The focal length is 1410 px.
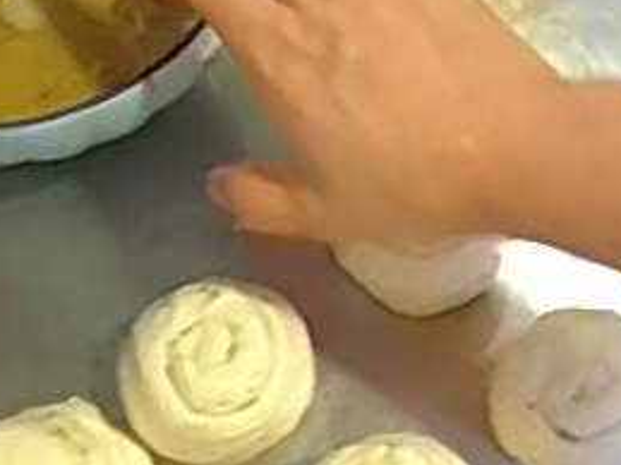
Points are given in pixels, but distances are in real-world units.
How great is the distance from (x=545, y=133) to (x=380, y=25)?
6.3cm

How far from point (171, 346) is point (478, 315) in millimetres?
129

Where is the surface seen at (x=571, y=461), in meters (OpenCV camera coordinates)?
(0.089, 0.078, 0.472)

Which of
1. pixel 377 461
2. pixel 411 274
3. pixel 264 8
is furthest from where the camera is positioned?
pixel 411 274

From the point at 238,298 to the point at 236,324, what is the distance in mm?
10

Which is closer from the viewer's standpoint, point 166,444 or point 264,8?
point 264,8

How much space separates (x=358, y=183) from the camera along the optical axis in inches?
16.11

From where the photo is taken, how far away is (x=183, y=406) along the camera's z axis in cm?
48.1

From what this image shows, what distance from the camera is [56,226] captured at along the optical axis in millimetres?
570

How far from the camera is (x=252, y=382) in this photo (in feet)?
1.575

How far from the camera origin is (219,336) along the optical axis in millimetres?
485

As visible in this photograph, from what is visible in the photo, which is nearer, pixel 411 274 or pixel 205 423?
pixel 205 423

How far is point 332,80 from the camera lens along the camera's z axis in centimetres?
41.0

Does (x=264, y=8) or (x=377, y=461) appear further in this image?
(x=377, y=461)

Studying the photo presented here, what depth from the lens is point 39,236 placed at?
57.7cm

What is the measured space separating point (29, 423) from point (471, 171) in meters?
0.185

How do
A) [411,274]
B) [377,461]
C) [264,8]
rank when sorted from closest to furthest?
1. [264,8]
2. [377,461]
3. [411,274]

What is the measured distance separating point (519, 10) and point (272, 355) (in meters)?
0.197

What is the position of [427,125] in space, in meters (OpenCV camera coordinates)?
(0.033, -0.030, 0.398)

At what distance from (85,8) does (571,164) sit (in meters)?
0.220

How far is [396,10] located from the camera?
418 millimetres

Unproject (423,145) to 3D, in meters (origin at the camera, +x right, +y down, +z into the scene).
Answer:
(0.032, -0.025, 0.398)

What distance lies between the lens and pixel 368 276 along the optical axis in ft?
1.784
